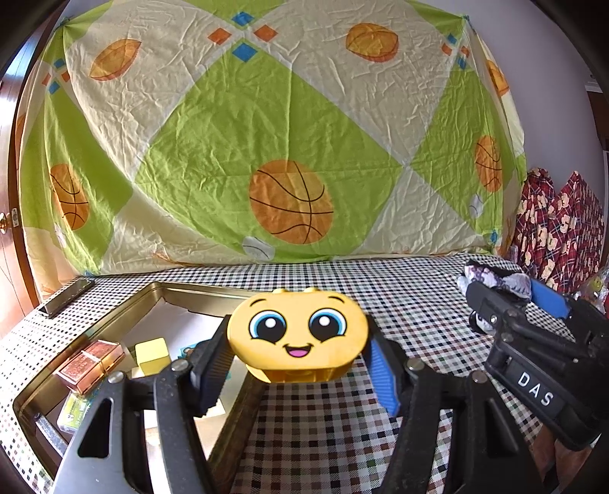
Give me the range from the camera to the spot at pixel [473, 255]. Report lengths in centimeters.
47.1 centimeters.
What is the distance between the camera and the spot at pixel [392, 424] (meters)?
0.146 meters.
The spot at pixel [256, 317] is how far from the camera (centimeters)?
10.1 centimeters.
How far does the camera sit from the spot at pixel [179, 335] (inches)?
9.7 inches.
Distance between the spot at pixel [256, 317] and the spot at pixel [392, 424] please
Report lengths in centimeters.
15.4 centimeters.
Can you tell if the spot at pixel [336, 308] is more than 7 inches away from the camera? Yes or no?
No.
